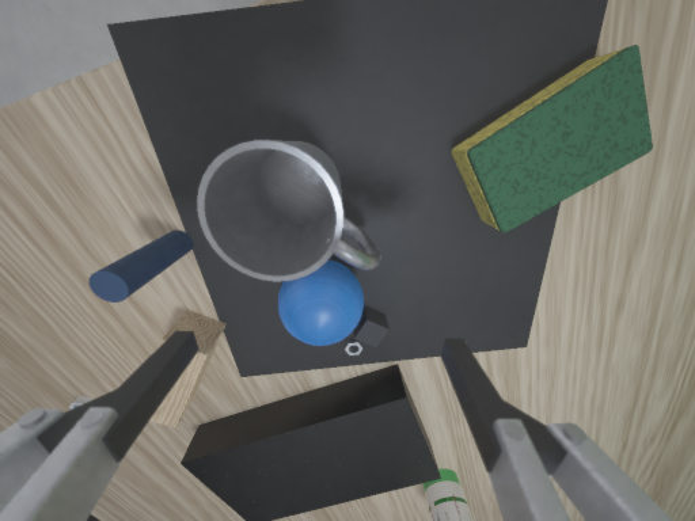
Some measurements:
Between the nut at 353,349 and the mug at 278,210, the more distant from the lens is the nut.
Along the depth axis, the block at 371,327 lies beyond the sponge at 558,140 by 6.8 cm.
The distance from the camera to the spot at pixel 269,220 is 19.6 cm.
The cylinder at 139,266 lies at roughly 16.4 cm from the camera.
